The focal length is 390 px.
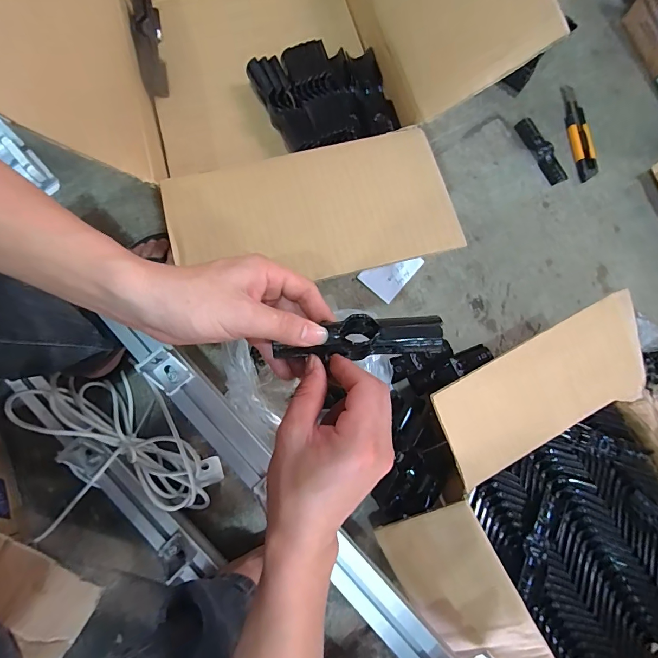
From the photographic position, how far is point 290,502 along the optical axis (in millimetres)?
245

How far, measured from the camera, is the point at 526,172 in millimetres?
704

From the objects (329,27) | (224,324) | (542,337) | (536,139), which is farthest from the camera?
(536,139)

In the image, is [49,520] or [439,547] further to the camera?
[49,520]

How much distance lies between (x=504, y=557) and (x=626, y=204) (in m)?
0.63

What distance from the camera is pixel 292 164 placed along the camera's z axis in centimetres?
37.5

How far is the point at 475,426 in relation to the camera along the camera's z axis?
1.423 feet

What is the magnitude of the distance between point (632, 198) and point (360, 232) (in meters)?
0.63

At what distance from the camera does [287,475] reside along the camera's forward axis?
0.813 ft

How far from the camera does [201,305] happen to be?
0.25 meters

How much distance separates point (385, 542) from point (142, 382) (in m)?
0.42

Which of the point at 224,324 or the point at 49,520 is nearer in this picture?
the point at 224,324

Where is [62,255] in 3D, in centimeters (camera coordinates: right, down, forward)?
(-16.0, -4.4, 23.6)

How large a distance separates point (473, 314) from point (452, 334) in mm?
53

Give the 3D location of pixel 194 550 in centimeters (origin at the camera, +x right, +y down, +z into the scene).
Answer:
(-17.2, 28.3, 50.1)

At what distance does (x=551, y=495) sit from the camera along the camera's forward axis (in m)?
0.52

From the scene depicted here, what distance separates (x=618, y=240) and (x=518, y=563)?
1.809 feet

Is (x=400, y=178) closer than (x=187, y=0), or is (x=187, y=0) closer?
(x=400, y=178)

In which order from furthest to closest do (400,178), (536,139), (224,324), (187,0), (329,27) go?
(536,139) > (329,27) > (187,0) > (400,178) > (224,324)

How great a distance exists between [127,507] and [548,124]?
934 millimetres

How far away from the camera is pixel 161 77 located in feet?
1.52

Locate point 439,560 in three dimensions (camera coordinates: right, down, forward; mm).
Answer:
(132, 277, 469)

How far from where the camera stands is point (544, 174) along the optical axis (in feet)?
2.30
